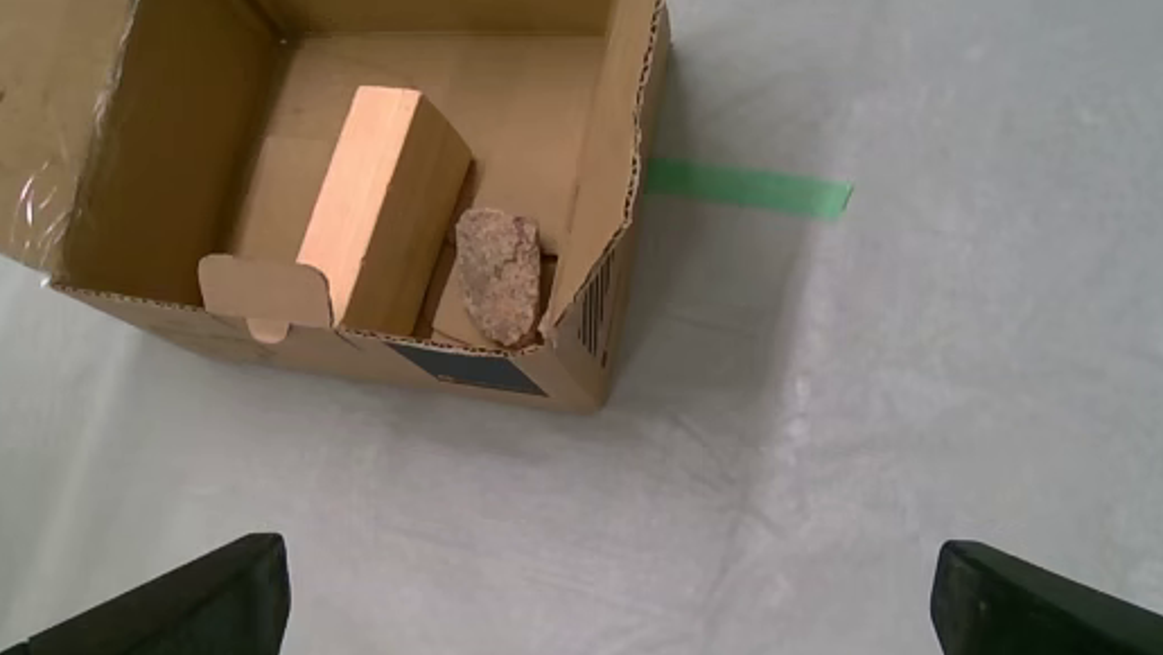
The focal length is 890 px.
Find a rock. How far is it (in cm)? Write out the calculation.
Location: (500, 247)
Endpoints: (461, 277), (540, 277)
Size in pixels = 540 - 461 = 79 px
Real size: about 3.8 cm
Distance from the camera = focal length * real size / size in pixels = 890 * 3.8 / 79 = 42.8 cm
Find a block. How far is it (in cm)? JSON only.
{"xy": [382, 208], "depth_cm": 38.6}
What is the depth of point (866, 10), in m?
0.418
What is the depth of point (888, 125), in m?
0.402
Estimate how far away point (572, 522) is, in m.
0.399
